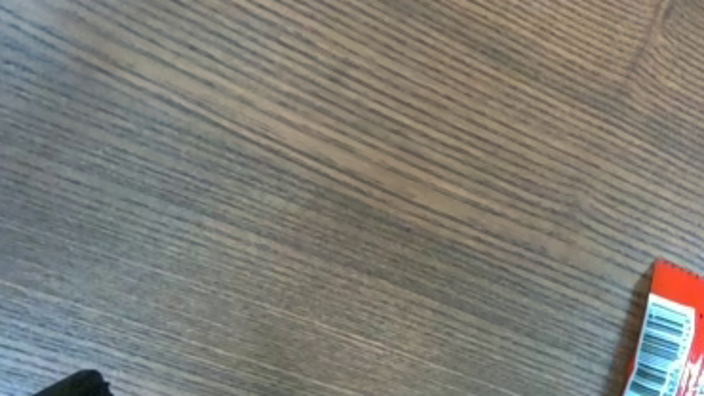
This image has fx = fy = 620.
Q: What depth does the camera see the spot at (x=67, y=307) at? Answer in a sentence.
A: That's 16.4 centimeters.
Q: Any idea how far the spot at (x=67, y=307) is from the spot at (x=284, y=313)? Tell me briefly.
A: 5.3 centimeters
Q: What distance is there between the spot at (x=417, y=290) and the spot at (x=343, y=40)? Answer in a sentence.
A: I'd say 7.0 centimeters.
